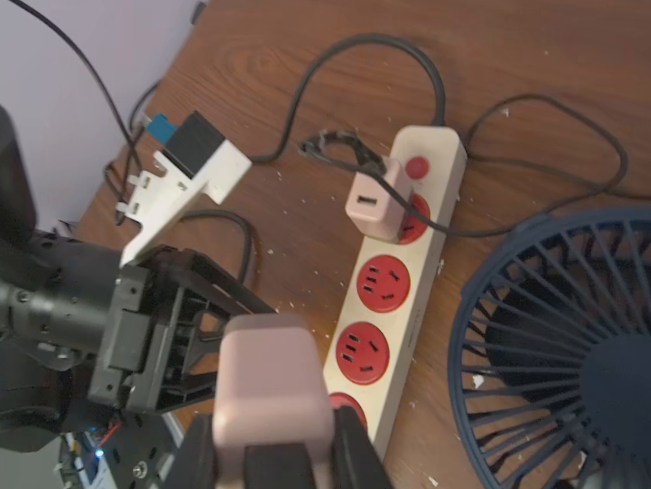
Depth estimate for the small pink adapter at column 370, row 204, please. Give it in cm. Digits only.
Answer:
24
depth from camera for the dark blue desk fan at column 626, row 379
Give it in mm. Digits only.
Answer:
155
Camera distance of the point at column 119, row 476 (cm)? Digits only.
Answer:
36
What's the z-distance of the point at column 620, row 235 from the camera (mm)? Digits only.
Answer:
167
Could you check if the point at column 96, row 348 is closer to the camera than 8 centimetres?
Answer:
no
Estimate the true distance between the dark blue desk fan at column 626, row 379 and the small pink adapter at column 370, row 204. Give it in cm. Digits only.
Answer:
13
